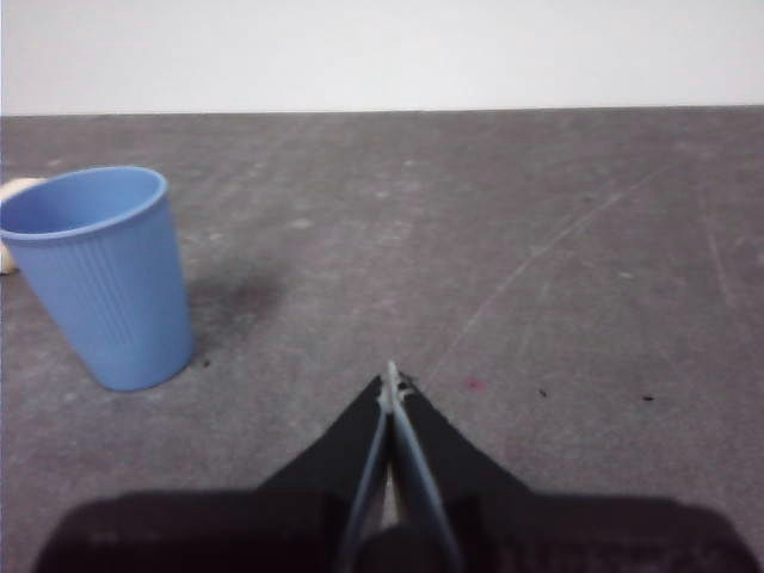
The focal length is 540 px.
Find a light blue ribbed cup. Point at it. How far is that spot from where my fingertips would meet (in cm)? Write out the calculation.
Where the fingertips would meet: pixel (391, 388), depth ≈ 13.4 cm
Light blue ribbed cup: pixel (88, 235), depth ≈ 23.9 cm
Forward = object depth − fingertip depth = 23.9 − 13.4 = 10.5 cm
Right of the fingertips ≈ -13.4 cm
Down from the fingertips ≈ -4.8 cm
Total distance = √(forward² + right² + down²) = √(10.5² + (-13.4)² + (-4.8)²) = 17.7 cm
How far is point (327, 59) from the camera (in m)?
0.700
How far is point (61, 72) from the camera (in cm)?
75.0
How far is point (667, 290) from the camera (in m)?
0.352
